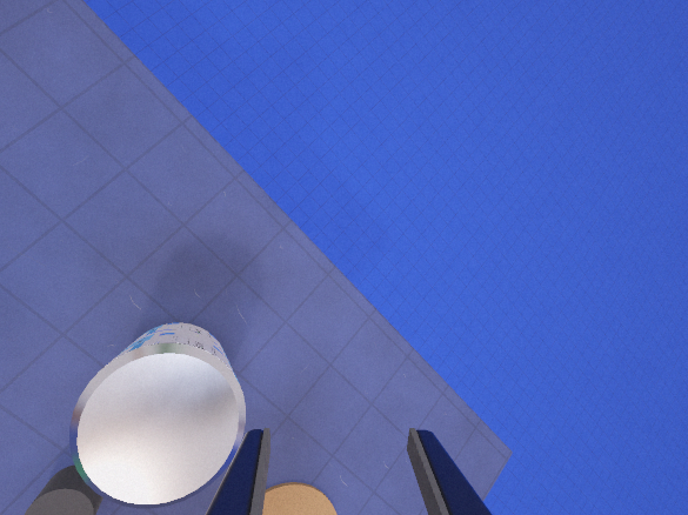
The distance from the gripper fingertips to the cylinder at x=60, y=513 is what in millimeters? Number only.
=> 210
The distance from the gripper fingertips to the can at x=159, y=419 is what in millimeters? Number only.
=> 91
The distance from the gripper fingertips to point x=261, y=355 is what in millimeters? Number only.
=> 181
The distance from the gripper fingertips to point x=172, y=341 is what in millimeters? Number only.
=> 96
